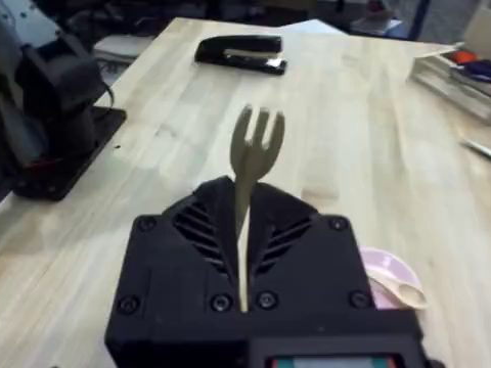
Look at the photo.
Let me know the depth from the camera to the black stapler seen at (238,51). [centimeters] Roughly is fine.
It's roughly 70 centimeters from the lens.
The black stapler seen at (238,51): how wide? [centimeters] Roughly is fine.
Around 6 centimeters across.
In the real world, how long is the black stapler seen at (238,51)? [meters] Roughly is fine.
Roughly 0.15 meters at its longest.
